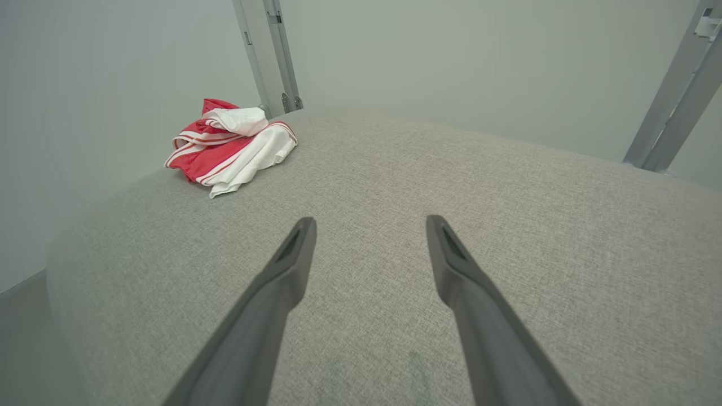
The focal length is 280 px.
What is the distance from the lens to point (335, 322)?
0.605 ft

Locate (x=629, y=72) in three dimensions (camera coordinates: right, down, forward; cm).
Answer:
(46.9, -22.8, 46.1)

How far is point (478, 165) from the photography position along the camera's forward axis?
0.310 metres

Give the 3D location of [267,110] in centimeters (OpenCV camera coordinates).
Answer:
(-33.0, -32.9, 98.7)

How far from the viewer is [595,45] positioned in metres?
0.471

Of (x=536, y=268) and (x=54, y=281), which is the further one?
(x=54, y=281)

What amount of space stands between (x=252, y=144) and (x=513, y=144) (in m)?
0.336

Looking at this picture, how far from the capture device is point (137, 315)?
21.8 cm

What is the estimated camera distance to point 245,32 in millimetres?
842

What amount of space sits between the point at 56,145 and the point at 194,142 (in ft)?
1.685

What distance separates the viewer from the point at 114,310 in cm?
22.7

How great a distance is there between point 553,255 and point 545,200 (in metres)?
0.070

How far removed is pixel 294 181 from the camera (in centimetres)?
31.8

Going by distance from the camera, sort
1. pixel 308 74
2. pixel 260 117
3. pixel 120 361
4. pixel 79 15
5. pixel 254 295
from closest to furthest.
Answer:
pixel 254 295, pixel 120 361, pixel 260 117, pixel 79 15, pixel 308 74

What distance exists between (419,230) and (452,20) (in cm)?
57.5

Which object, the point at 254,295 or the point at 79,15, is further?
the point at 79,15

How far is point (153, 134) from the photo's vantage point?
0.740 meters

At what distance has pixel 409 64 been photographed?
2.331 ft

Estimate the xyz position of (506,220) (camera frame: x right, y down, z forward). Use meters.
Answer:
(0.124, 0.015, 0.235)

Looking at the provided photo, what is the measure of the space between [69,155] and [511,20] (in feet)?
3.312

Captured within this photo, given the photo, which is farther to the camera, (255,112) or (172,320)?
(255,112)

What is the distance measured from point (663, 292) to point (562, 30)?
1.702 feet

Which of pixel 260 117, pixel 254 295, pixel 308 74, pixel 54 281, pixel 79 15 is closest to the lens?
pixel 254 295
